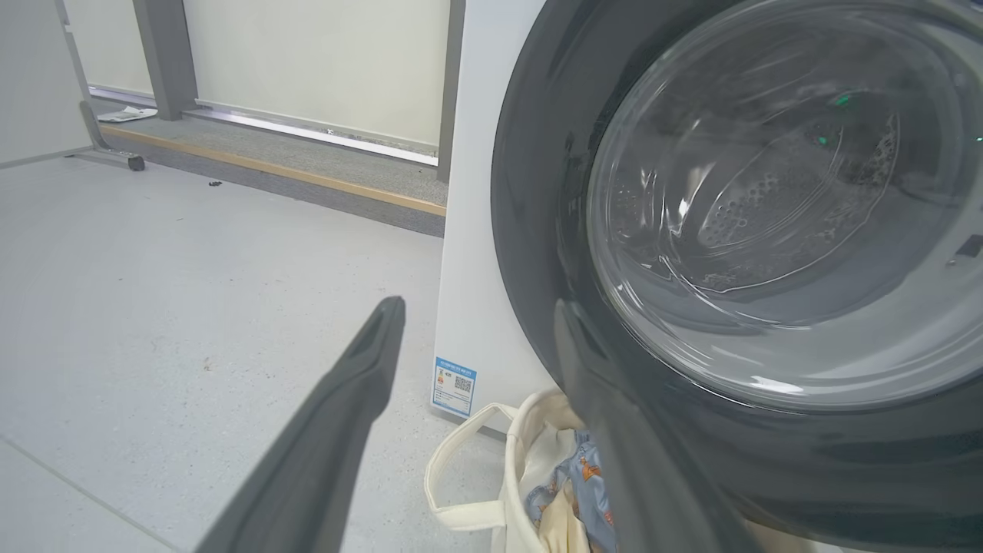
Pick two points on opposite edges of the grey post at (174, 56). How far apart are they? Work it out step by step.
Actual size ≈ 15.6 cm
Opposite edges: (146, 62), (191, 53)
Size in pixels = √((191 - 146)² + (62 - 53)²) = 46 px
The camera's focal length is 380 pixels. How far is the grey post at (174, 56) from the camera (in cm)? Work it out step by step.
Depth = focal length · actual size / size in pixels = 380 · 15.6 / 46 = 128.9 cm
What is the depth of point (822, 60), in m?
0.28
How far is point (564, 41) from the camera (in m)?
0.29
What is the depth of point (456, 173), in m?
0.40
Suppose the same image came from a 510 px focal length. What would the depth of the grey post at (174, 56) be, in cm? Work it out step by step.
Depth = focal length · actual size / size in pixels = 510 · 15.6 / 46 = 173.0 cm
